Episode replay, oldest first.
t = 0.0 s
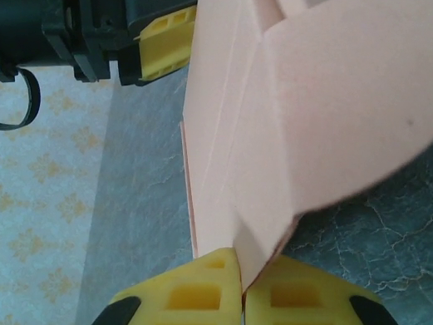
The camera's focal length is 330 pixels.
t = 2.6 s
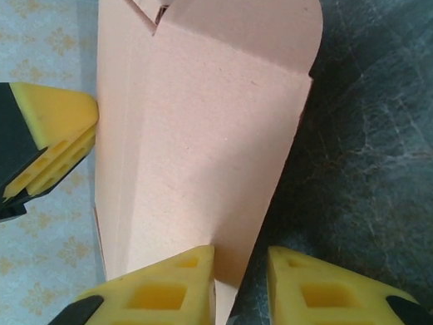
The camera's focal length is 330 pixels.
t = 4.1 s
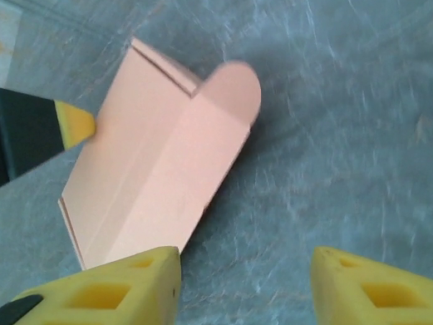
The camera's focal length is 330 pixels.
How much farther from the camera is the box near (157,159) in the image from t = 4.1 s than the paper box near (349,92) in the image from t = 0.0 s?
14.2 centimetres
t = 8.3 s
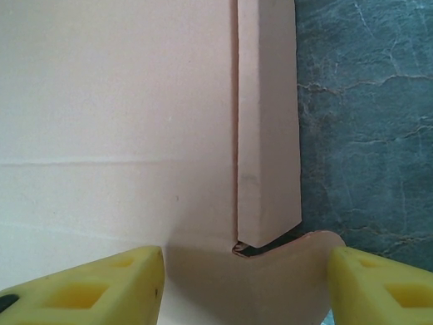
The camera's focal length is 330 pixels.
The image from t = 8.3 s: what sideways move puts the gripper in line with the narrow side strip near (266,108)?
Right by 0.6 centimetres
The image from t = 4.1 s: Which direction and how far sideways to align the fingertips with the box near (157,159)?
Left by 5.2 centimetres
